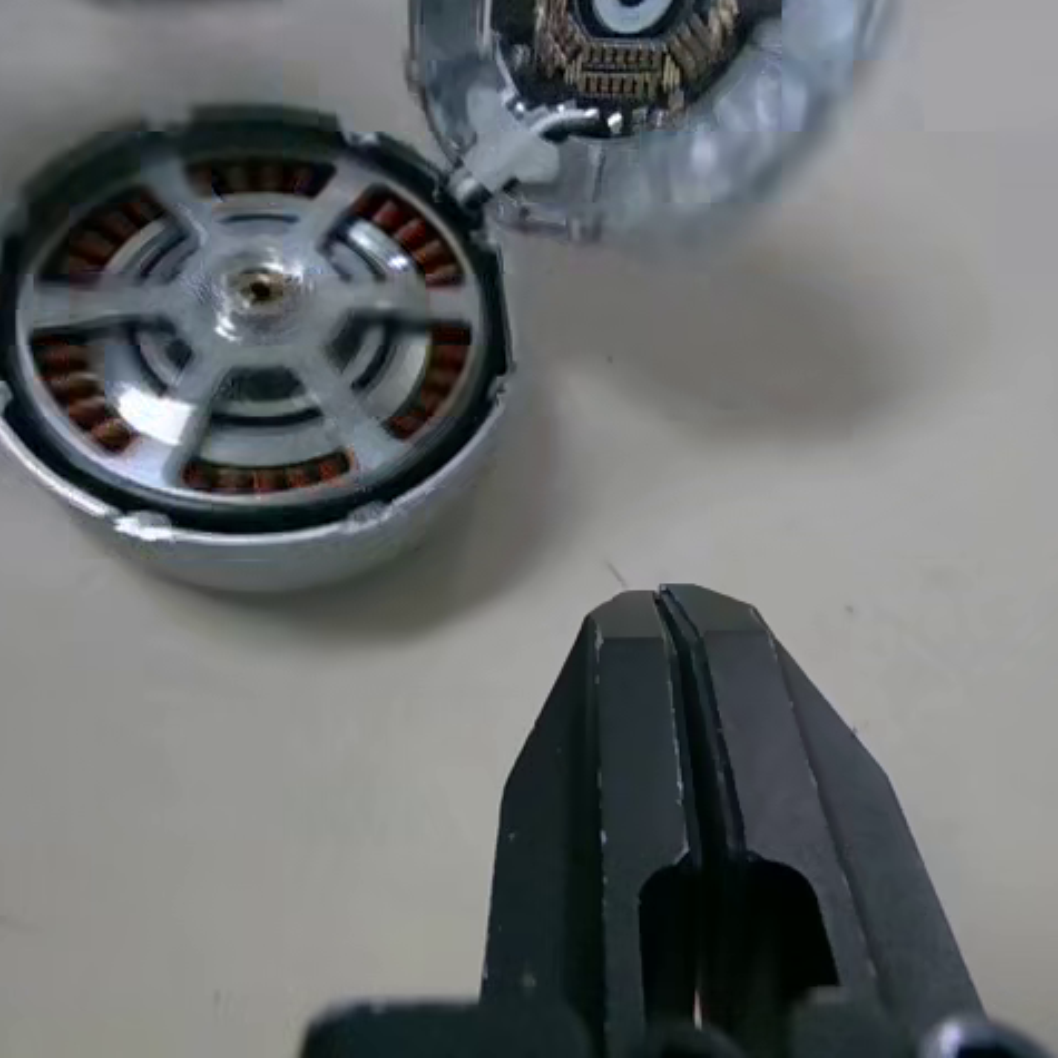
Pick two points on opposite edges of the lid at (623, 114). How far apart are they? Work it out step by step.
True size ≈ 6.9 cm
Endpoints: (426, 114), (827, 114)
Size in pixels = 827 - 426 = 401 px
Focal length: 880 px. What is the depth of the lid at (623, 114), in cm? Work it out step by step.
Depth = focal length · true size / size in pixels = 880 · 6.9 / 401 = 15.1 cm
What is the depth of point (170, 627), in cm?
15.9
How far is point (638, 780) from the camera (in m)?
0.067
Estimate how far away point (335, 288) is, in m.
0.165
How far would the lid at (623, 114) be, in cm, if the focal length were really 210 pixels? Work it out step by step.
Depth = focal length · true size / size in pixels = 210 · 6.9 / 401 = 3.6 cm
